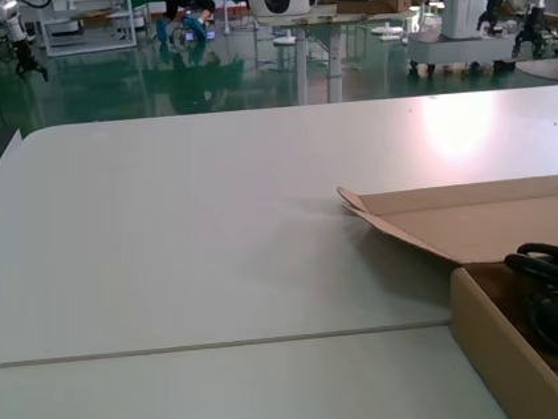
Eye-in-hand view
What's the range from the camera to pixel (55,373)? (in cm) Roughly is fine. 34cm
Say how much deeper pixel (422,127) sits than pixel (203,268). (in cm) Roughly is fine. 32cm
Of pixel (161,21) and pixel (387,299), which lies nearer to the camera? pixel (387,299)
